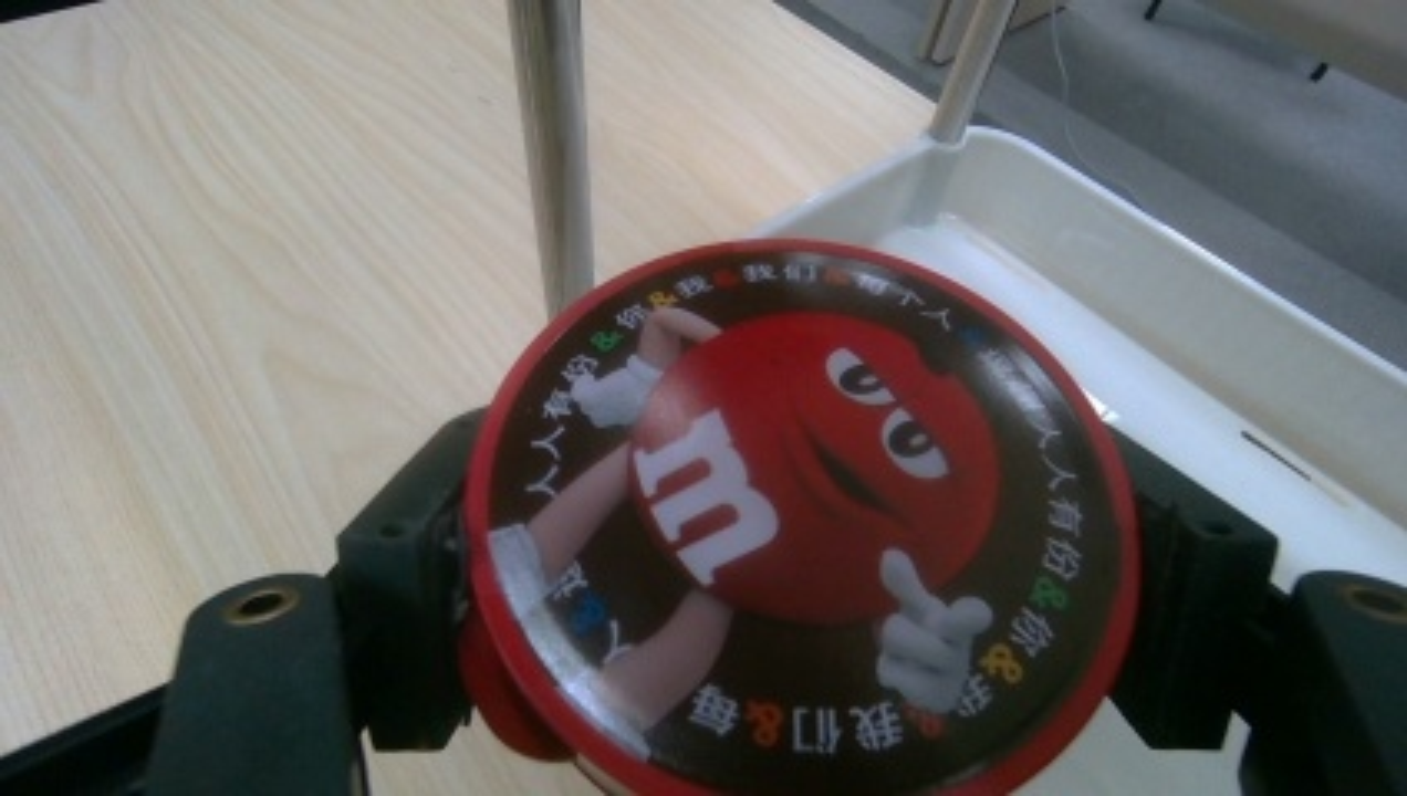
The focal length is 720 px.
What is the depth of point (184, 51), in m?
0.37
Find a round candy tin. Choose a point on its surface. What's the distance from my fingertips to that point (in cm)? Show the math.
Where the fingertips would meet: pixel (759, 439), depth ≈ 11.2 cm
Round candy tin: pixel (798, 505), depth ≈ 7.3 cm
Ahead = object depth - fingertip depth = 7.3 - 11.2 = -3.9 cm
Right of the fingertips ≈ 0.1 cm
Down from the fingertips ≈ 0.4 cm
Total distance = √(ahead² + right² + down²) = √((-3.9)² + 0.1² + 0.4²) = 3.9 cm
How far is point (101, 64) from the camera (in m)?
0.36
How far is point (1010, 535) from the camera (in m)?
0.07
